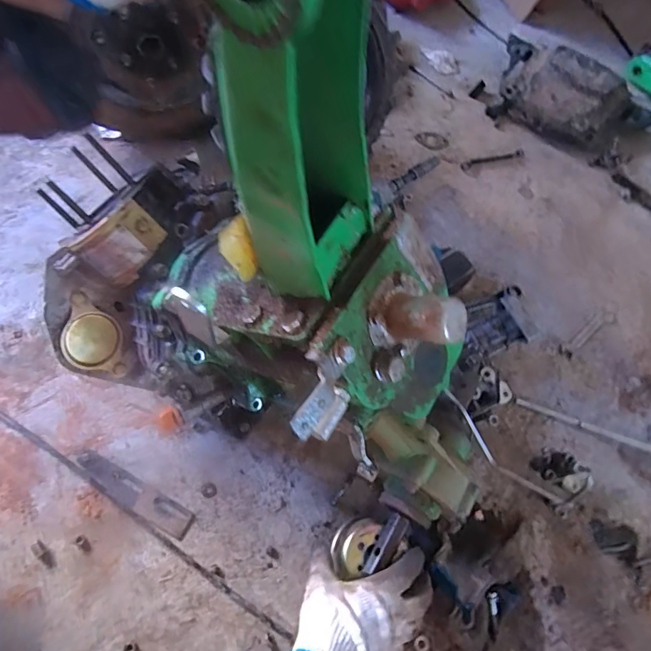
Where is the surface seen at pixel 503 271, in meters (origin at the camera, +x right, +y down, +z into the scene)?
(0.326, -0.102, 0.875)

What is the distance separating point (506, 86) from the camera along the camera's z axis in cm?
101.3

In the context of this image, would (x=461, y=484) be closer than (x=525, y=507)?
Yes

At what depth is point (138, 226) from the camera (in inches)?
18.97

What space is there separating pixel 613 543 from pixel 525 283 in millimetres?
423

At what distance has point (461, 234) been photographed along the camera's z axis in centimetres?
88.7

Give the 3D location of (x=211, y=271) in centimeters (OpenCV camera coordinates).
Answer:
(-11.2, -5.4, 43.9)

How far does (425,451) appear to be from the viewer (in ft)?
1.79

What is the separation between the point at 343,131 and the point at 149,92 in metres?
0.66

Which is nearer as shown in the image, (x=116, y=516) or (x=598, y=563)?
(x=116, y=516)

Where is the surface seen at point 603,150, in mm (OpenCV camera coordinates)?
(576, -368, 991)

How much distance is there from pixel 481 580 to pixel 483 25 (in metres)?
1.16

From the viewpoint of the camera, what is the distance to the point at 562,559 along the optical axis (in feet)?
2.32

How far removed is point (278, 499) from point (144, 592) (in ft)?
0.67

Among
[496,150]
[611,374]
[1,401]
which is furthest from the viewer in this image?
[496,150]

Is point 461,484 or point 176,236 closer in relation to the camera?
point 176,236

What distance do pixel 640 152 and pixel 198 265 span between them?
1006 mm

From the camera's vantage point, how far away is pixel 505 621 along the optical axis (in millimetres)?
655

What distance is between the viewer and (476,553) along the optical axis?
0.65 metres

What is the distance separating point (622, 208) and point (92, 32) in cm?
102.3

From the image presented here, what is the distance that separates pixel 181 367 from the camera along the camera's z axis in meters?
0.52

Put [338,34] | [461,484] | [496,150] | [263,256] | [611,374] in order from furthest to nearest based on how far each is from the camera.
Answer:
[496,150] → [611,374] → [461,484] → [263,256] → [338,34]

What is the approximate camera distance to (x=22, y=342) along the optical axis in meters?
0.68
